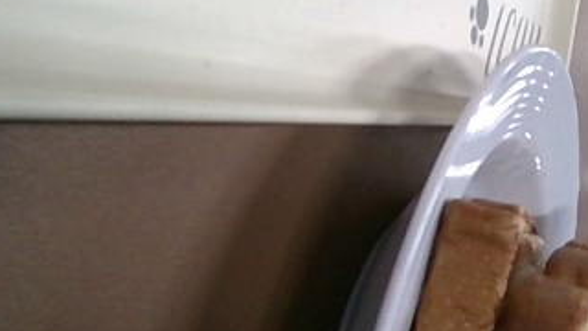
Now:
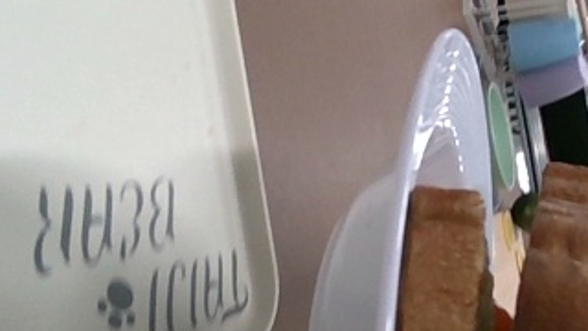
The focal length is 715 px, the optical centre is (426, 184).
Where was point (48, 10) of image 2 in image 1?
out of view
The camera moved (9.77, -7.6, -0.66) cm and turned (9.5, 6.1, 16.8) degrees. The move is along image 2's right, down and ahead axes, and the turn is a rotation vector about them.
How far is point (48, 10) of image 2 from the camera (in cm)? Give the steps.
In image 1: out of view, so can't triangulate
Depth ≈ 26.2 cm
